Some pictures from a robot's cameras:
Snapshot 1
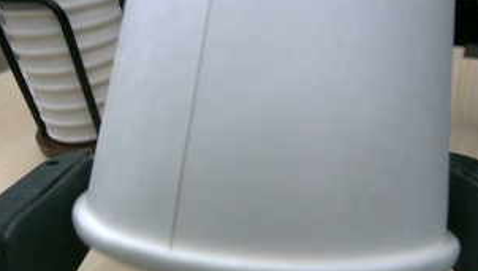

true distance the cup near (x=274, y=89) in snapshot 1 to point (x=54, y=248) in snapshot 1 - 5.7 cm
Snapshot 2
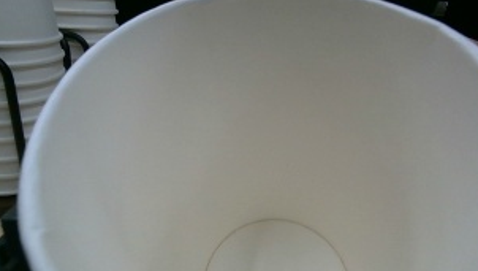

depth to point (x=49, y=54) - 25.7 cm
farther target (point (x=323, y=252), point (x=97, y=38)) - point (x=97, y=38)
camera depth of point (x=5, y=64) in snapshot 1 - 151.6 cm
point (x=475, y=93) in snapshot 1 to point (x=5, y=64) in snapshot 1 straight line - 176.9 cm
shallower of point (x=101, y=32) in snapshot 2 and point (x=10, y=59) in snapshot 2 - point (x=10, y=59) in snapshot 2
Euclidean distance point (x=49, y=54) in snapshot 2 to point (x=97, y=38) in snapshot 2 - 7.8 cm
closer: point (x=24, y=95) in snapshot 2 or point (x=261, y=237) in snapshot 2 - point (x=261, y=237) in snapshot 2
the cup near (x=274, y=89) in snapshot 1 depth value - 5.6 cm
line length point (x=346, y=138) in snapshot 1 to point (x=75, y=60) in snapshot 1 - 23.3 cm
